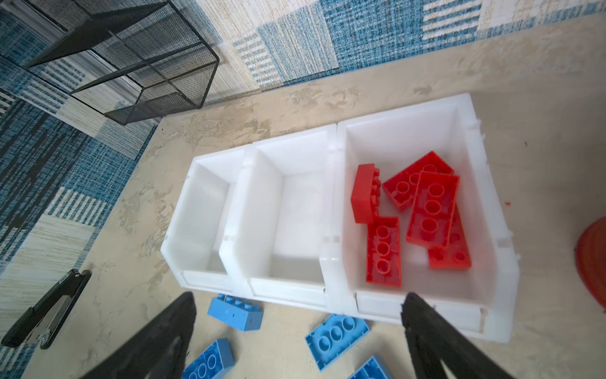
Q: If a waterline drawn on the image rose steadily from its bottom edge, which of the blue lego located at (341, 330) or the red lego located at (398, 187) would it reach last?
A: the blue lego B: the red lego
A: B: the red lego
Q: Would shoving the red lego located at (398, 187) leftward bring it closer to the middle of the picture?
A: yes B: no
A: A: yes
